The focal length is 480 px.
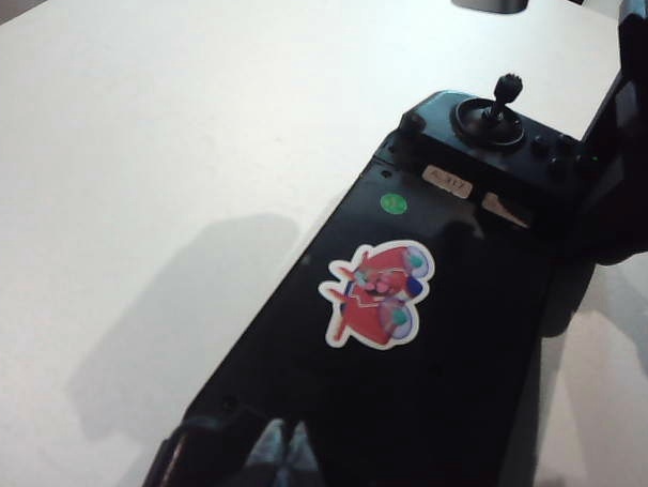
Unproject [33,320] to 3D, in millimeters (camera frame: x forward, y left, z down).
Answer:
(155, 91, 24)

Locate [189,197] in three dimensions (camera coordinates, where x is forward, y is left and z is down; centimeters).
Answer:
(19.7, 5.4, -1.8)

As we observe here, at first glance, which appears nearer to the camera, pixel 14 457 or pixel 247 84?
pixel 14 457

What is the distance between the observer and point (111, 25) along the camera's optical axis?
0.823 feet

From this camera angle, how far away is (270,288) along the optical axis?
17.9cm

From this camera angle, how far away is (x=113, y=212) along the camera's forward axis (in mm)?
186

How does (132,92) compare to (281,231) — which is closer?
(281,231)

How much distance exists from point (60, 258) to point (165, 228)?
0.04 m

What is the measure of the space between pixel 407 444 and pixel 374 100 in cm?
18.5

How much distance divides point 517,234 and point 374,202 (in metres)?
0.05

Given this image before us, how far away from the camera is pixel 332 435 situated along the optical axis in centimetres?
12.3

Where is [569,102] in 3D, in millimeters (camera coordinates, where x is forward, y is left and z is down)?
(294, -149, -86)

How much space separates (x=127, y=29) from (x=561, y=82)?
0.26 meters

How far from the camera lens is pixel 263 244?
0.19 metres

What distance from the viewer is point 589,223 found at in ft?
0.56

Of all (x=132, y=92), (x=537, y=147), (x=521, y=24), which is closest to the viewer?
(x=537, y=147)

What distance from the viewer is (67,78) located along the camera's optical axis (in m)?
0.22

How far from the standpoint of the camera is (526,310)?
0.523ft

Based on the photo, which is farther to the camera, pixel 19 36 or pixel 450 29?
pixel 450 29

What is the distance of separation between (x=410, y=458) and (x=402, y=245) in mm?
70

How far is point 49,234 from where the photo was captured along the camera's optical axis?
0.17 m

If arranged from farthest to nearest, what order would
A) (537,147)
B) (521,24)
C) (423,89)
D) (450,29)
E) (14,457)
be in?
(521,24), (450,29), (423,89), (537,147), (14,457)

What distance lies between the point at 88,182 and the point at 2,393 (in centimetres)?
8.4
